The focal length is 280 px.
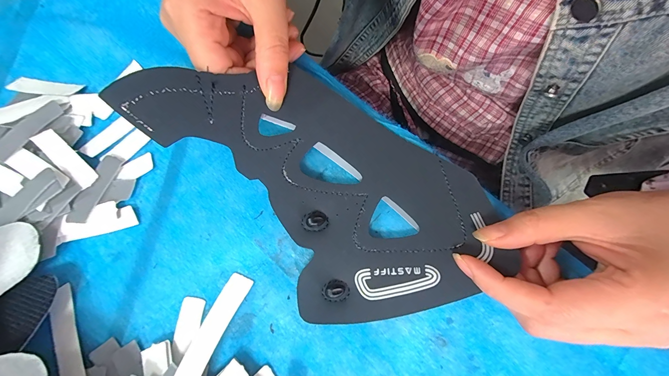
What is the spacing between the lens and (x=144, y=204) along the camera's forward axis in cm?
18.1

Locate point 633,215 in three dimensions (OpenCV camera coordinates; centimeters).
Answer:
(14.6, 1.4, 13.9)

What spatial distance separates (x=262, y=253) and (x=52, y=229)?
0.127 metres

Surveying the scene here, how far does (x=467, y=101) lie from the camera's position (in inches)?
11.93

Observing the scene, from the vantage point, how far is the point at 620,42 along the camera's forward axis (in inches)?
6.06

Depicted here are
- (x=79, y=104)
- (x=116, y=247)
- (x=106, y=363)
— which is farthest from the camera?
(x=79, y=104)

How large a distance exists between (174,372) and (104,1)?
0.864 ft

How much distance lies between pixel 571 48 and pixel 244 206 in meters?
0.218

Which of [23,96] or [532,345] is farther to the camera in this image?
[23,96]

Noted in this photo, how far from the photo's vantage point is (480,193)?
0.180 meters

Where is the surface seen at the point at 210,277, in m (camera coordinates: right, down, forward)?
(-0.074, 0.053, 0.170)

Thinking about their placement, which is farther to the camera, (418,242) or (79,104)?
(79,104)

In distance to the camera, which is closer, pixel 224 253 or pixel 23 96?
pixel 224 253

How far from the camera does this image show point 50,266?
168 mm

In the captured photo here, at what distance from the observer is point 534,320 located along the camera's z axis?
0.441 ft

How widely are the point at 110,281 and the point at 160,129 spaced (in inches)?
3.74

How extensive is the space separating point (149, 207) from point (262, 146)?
0.083m

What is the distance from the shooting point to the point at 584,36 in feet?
0.523

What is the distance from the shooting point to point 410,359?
16.2 cm

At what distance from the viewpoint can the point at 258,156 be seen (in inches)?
6.84

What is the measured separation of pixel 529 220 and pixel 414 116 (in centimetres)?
23.7

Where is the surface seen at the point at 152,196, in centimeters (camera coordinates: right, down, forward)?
(-11.7, 0.5, 18.3)

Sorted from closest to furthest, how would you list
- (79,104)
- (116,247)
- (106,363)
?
(106,363) → (116,247) → (79,104)
